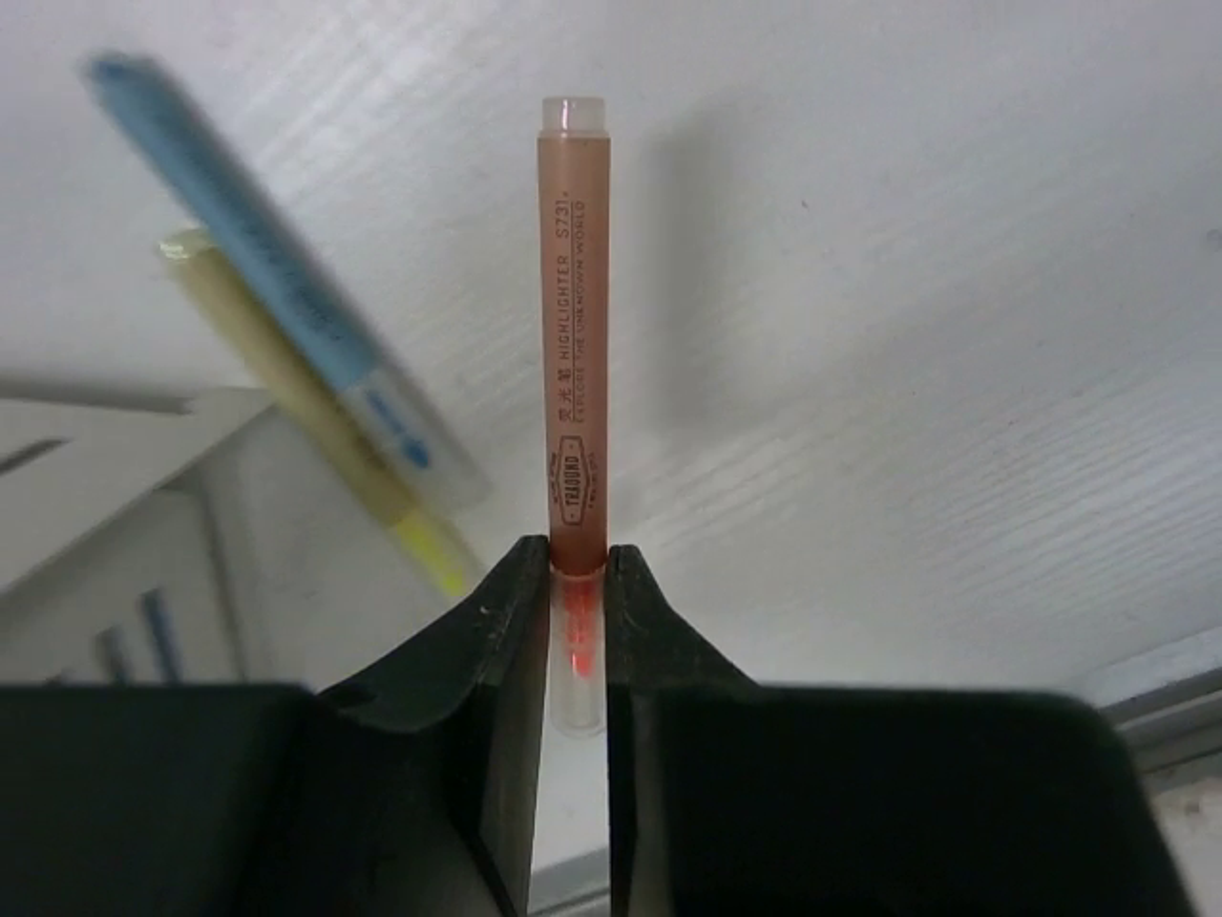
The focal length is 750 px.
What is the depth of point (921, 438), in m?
0.167
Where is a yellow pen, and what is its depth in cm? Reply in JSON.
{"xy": [218, 291], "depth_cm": 16.7}
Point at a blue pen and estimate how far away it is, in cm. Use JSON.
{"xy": [155, 113], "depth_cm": 15.1}
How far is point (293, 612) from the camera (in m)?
0.210
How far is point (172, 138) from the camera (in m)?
0.153
